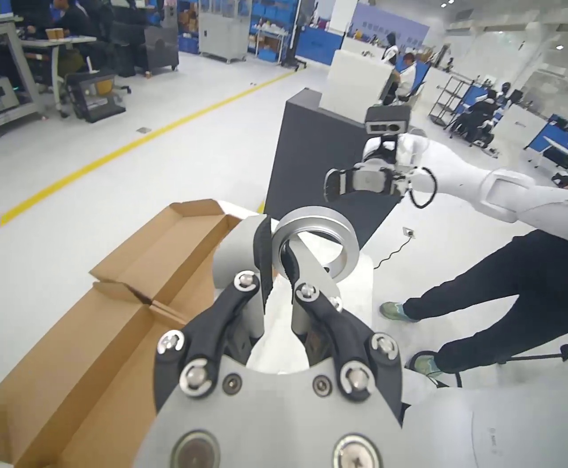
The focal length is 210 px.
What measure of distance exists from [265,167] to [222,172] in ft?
1.600

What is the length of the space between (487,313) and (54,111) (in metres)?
4.629

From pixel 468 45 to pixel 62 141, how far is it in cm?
841.7

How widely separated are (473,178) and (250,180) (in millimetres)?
1803

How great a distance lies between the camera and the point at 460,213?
2555 mm

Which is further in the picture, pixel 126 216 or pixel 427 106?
pixel 427 106

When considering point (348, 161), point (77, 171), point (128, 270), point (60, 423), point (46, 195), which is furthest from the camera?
point (77, 171)

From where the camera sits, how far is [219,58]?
504.4 centimetres

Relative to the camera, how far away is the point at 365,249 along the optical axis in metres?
1.760

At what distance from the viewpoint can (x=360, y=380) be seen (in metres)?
0.058

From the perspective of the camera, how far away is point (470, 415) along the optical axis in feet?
1.103

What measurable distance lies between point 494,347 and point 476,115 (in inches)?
230.82

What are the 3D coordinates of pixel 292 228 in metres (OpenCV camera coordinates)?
(0.009, -0.005, 0.122)

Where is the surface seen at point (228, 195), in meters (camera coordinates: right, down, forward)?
(-0.426, -0.366, 1.867)

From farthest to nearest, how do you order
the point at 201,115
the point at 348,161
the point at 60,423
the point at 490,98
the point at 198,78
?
the point at 490,98, the point at 198,78, the point at 201,115, the point at 348,161, the point at 60,423

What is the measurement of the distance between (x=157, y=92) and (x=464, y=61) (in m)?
7.270

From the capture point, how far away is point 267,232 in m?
0.120

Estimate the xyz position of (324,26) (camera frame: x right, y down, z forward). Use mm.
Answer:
(1325, -5918, 5586)

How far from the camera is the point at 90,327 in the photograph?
0.428 metres

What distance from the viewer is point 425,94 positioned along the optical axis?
5461mm

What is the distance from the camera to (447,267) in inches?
72.08

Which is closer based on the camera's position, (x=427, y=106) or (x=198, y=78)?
(x=198, y=78)

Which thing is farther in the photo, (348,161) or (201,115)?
(201,115)
